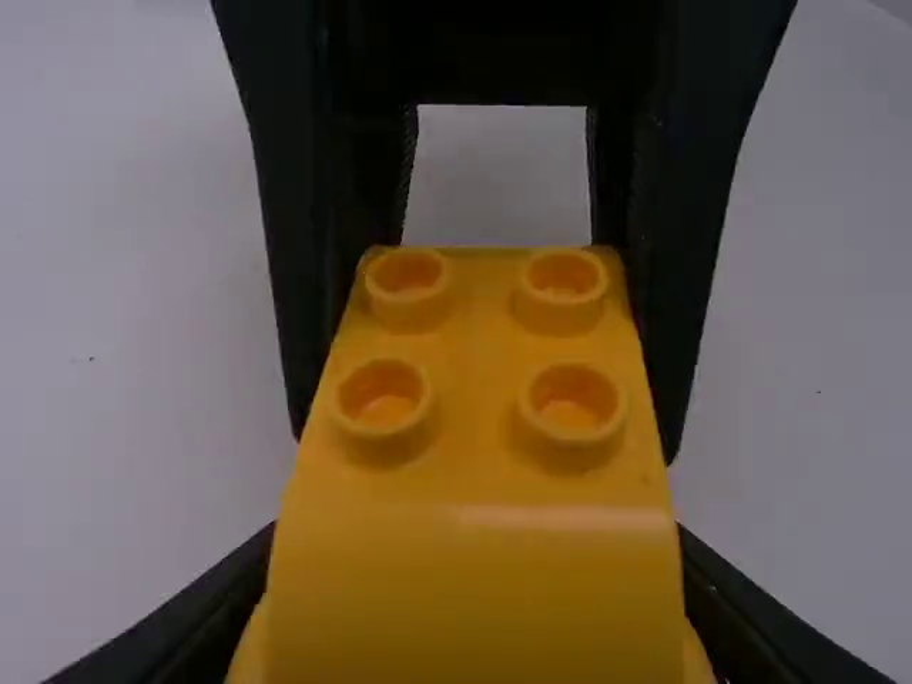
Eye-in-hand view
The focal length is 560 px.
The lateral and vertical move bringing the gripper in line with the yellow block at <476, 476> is 0 mm right and 40 mm up.
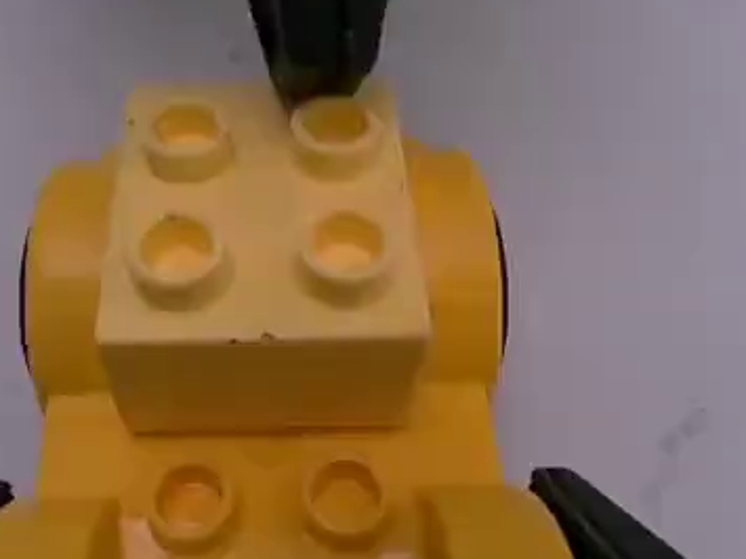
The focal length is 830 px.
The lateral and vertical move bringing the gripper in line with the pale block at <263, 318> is 1 mm left and 29 mm up.
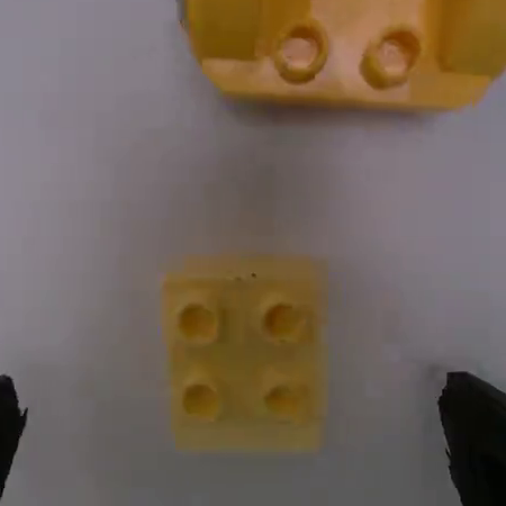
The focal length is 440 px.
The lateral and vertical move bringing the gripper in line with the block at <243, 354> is 2 mm right and 11 mm up.
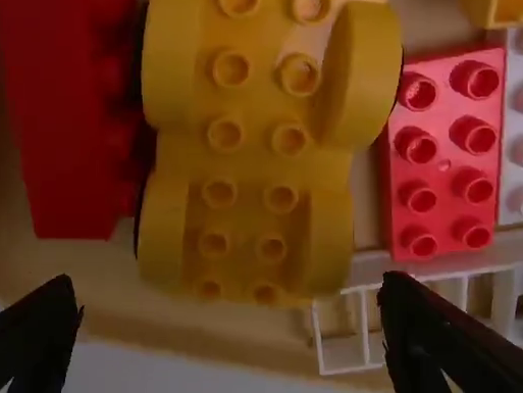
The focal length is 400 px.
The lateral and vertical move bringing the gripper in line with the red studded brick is 63 mm right and 22 mm up.
